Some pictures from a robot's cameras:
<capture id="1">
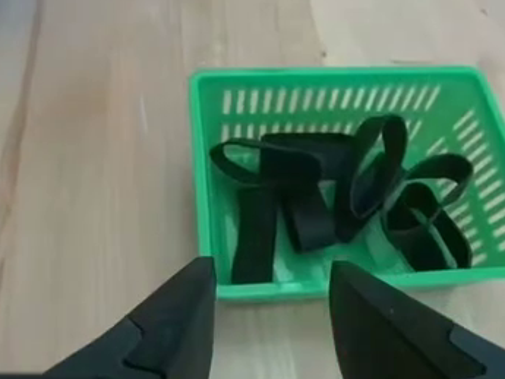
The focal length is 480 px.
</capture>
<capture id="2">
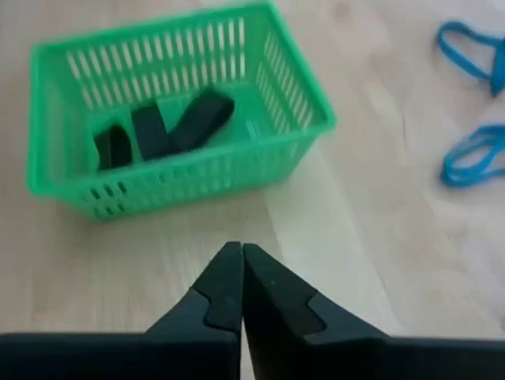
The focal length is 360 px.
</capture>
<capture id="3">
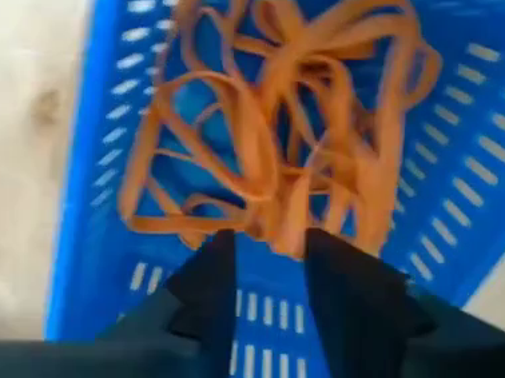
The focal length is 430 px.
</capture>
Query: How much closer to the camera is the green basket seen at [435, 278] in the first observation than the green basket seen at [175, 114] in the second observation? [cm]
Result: 6.8
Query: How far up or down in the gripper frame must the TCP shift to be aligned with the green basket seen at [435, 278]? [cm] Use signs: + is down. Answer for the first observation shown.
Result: +4.1
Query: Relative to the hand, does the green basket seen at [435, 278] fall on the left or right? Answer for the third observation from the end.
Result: right
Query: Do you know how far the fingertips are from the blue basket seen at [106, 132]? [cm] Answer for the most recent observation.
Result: 5.1
